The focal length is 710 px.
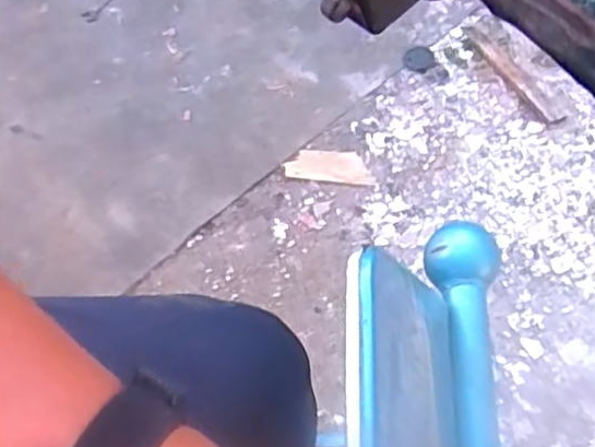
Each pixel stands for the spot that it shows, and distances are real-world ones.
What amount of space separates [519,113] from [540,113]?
3.7cm

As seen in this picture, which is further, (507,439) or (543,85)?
(543,85)

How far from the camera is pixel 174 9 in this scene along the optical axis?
1387 mm

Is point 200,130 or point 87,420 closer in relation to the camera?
point 87,420

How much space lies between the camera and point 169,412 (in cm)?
23.2

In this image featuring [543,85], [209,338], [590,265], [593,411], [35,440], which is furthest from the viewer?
[543,85]

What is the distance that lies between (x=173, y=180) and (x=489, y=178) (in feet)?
1.787

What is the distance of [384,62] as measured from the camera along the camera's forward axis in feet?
4.298

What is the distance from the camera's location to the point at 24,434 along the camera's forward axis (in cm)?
20.4

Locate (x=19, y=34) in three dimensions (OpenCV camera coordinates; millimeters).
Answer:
(-543, -369, 1395)

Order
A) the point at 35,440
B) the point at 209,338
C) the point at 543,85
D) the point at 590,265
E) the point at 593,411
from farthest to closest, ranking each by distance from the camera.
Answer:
the point at 543,85 > the point at 590,265 > the point at 593,411 > the point at 209,338 > the point at 35,440

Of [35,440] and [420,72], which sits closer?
[35,440]

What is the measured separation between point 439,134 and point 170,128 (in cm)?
47.9

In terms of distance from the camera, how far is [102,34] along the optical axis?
139.9 cm

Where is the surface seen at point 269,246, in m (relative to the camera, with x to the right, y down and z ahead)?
(-0.047, 0.038, 1.185)

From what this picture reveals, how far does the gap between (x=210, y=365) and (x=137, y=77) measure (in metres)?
1.027

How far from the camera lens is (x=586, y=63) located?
18.1 cm

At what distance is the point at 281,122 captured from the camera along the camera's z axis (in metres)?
1.281

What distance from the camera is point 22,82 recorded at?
134.6 cm

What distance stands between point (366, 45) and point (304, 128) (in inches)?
7.71

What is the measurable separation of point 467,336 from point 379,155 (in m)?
0.750

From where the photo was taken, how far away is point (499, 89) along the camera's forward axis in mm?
1284

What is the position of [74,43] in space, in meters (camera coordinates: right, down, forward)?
(-0.432, -0.350, 1.384)
